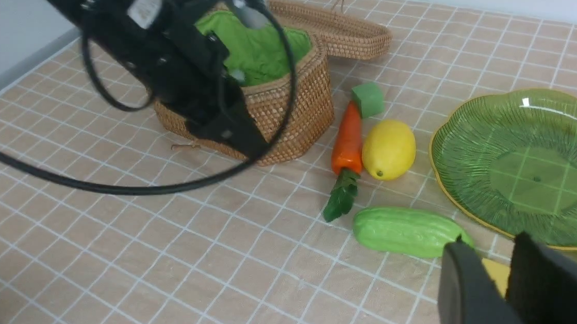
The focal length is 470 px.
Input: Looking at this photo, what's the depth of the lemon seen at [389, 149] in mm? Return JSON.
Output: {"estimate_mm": 553}
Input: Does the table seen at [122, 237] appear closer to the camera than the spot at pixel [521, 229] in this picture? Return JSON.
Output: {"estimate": false}
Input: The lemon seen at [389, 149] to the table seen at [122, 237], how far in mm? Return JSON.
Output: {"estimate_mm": 350}
